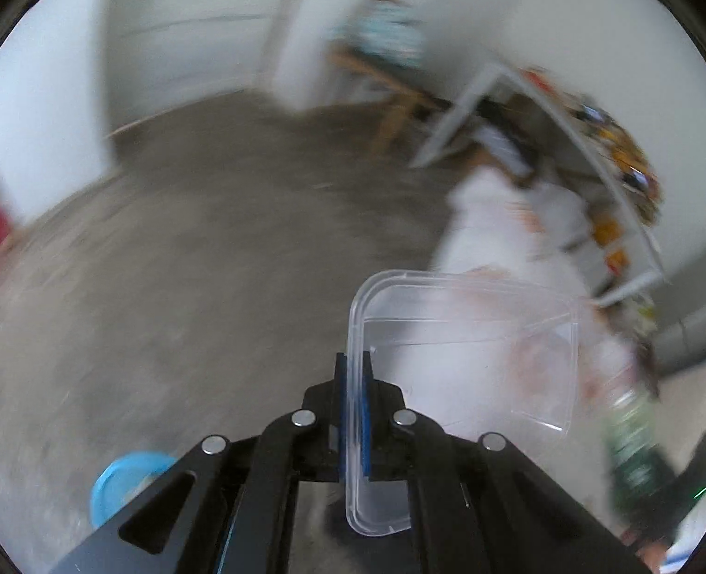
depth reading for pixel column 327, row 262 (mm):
848
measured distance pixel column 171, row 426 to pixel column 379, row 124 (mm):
1618
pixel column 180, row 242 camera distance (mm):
679
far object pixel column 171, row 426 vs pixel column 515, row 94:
pixel column 515, row 94
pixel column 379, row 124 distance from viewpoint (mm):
1410
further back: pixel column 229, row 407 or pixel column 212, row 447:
pixel column 229, row 407
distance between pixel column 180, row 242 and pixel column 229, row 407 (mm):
456
